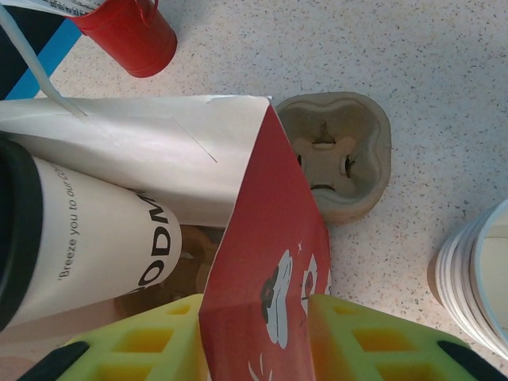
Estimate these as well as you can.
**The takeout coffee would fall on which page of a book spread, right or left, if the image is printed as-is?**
Left.

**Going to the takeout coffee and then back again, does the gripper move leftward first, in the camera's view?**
Yes.

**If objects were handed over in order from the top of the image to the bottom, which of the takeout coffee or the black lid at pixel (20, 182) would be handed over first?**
The black lid.

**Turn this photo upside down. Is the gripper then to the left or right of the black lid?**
Left.

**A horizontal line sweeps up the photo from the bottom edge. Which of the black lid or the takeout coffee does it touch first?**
The takeout coffee.

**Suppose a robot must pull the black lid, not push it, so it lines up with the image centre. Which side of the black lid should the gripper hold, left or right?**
Right.

